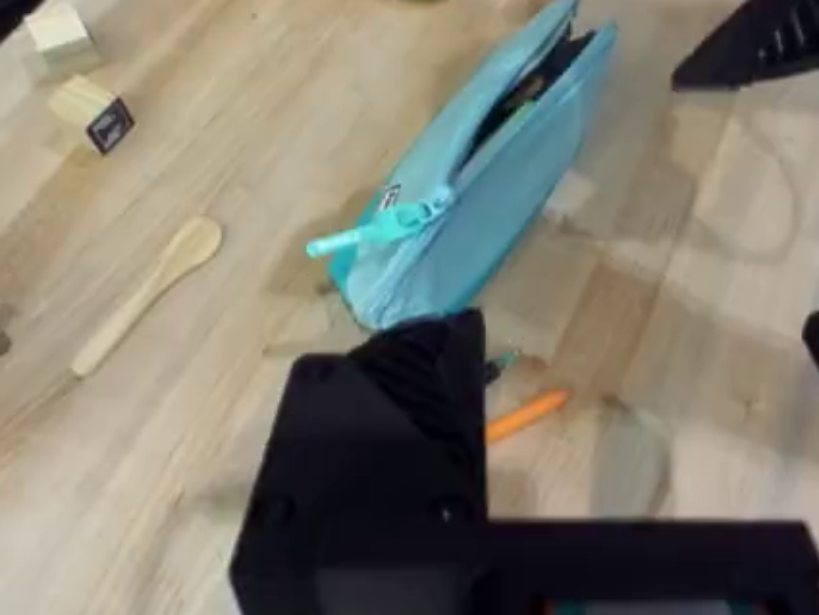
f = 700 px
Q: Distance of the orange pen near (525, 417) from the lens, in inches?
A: 15.6in
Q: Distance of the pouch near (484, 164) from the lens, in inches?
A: 14.0in
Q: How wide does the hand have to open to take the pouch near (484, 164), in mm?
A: 83mm
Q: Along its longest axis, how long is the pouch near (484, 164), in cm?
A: 21.9cm
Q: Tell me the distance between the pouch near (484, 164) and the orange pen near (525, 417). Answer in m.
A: 0.144m
